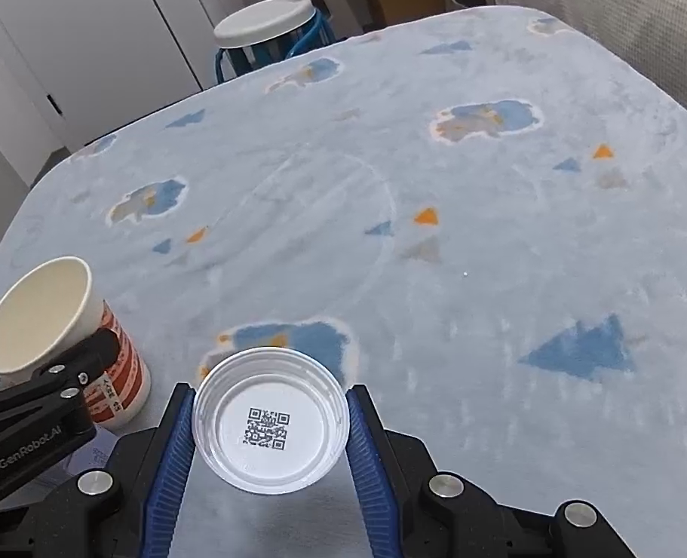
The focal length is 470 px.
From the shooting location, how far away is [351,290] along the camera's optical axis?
0.25m

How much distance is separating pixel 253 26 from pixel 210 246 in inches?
33.46

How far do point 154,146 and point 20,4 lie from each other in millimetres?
1585

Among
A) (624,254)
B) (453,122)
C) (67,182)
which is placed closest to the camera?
(624,254)

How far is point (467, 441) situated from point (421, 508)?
0.387 ft

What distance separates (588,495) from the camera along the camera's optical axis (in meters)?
0.15

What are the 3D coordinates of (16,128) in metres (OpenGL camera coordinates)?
(-1.293, 0.624, -1.459)

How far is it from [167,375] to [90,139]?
1.95 m

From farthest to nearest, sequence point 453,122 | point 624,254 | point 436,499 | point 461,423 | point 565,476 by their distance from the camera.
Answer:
1. point 453,122
2. point 624,254
3. point 461,423
4. point 565,476
5. point 436,499

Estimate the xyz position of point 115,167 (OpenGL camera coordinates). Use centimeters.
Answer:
(-25.0, 12.7, -46.0)

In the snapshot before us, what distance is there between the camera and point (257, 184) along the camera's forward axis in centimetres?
34.8

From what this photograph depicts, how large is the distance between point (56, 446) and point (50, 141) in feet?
6.73

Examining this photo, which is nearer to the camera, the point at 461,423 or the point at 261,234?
the point at 461,423

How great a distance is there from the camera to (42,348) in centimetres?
18.9

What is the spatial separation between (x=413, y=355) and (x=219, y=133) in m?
0.32

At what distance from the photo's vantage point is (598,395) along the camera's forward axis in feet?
0.58

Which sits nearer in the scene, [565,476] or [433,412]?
[565,476]

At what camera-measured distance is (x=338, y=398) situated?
123mm

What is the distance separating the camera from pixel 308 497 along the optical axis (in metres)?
0.18

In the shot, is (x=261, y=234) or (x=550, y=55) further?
(x=550, y=55)

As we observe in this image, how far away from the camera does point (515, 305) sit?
21.9 centimetres

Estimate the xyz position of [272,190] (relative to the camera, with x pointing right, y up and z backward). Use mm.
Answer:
(-51, 65, -335)

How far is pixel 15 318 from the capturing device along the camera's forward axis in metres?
0.20
